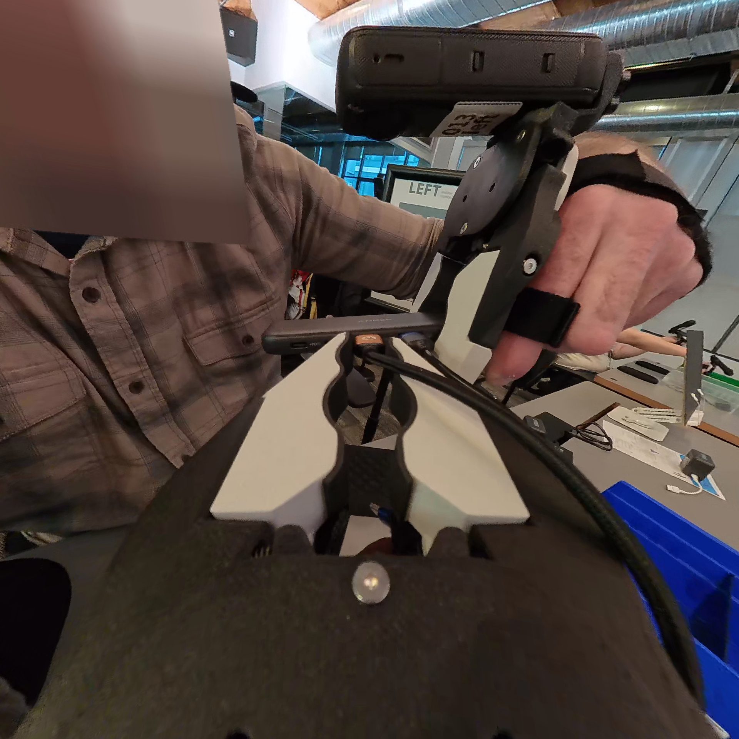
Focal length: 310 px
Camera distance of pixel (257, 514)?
Close to 6.3 centimetres.
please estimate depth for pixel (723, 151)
320.8 centimetres from the camera.
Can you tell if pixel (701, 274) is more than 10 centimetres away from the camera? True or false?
True.
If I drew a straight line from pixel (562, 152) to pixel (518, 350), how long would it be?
8.2 centimetres or so.
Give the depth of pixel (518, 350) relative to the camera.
The depth is 14.7 centimetres.
